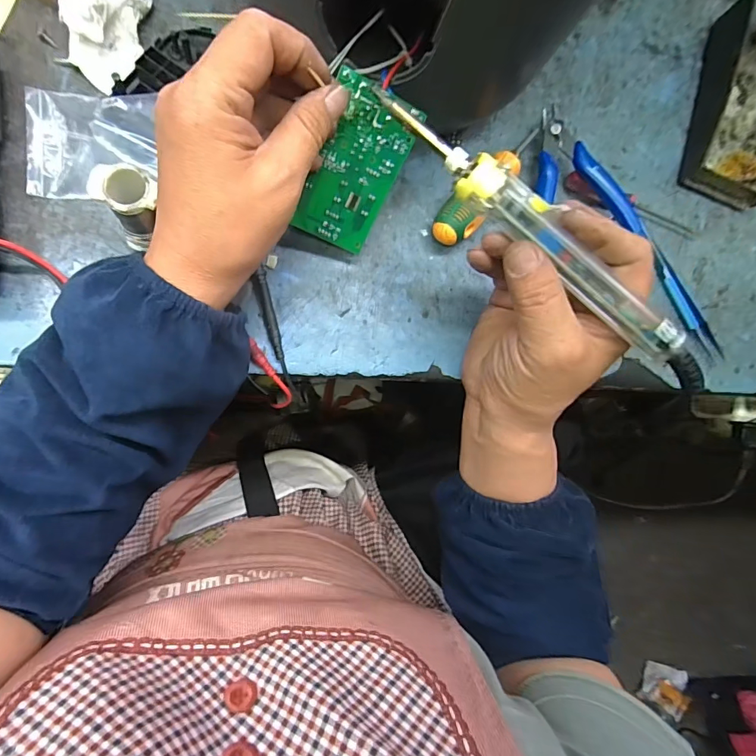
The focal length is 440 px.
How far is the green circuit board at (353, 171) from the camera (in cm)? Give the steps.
Edges: (375, 83), (325, 243)
Actual size across the line of sight ≈ 11.0 cm
Size in the image = √((375 − 325)² + (243 − 83)²) = 168 px
Depth = focal length × actual size ÷ size in the image = 440 × 11.0 ÷ 168 = 28.8 cm
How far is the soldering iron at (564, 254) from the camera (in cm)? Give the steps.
Edges: (374, 88), (704, 378)
Actual size across the line of sight ≈ 23.6 cm
Size in the image = √((704 − 374)² + (378 − 88)²) = 439 px
Depth = focal length × actual size ÷ size in the image = 440 × 23.6 ÷ 439 = 23.7 cm
